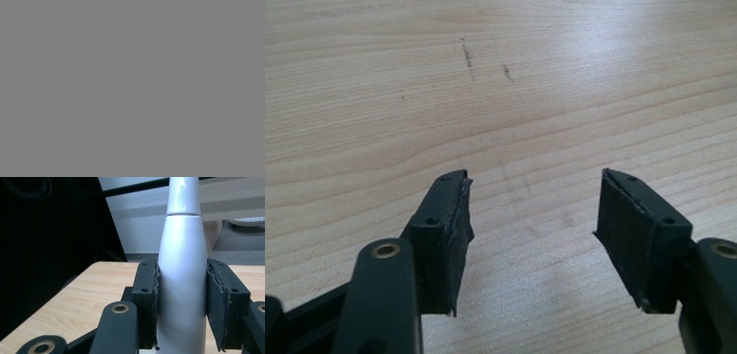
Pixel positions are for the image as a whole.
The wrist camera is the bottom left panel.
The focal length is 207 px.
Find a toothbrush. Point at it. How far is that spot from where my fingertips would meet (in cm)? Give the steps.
Where the fingertips would meet: at (179, 278), depth ≈ 11.2 cm
Toothbrush: at (181, 291), depth ≈ 9.2 cm
Forward = object depth - fingertip depth = 9.2 - 11.2 = -2.0 cm
Right of the fingertips ≈ 0.0 cm
Down from the fingertips ≈ 0.4 cm
Straight-line distance = √(forward² + right² + down²) = √((-2.0)² + 0.0² + 0.4²) = 2.0 cm
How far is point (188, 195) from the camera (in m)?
0.095
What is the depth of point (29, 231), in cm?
118.5
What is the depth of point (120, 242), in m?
1.565
